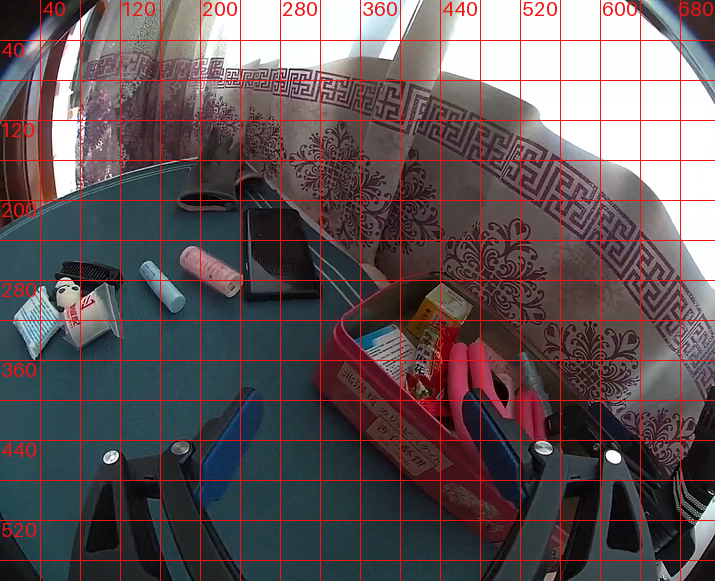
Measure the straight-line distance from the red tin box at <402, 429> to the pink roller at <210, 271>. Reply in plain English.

It's about 8.2 inches.

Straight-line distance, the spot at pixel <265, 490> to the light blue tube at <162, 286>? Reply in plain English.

About 7.5 inches.

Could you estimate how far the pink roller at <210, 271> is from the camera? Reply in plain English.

About 8.8 inches from the camera.

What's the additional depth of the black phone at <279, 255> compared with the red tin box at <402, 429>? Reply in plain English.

The black phone at <279, 255> is 5.2 inches farther back.

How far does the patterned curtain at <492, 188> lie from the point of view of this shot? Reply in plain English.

It's about 8.6 inches away.

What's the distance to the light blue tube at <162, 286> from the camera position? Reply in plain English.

About 7.8 inches from the camera.

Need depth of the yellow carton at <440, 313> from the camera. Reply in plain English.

Its depth is about 9.9 inches.

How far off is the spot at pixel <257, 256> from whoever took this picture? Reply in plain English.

Around 10.8 inches.

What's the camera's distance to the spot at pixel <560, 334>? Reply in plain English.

Maybe 8.9 inches.

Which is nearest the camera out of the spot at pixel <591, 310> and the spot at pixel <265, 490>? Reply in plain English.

the spot at pixel <265, 490>

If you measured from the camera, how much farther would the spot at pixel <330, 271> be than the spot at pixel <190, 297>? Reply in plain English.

By about 3.0 inches.

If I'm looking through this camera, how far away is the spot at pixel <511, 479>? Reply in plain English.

2.4 inches or so.

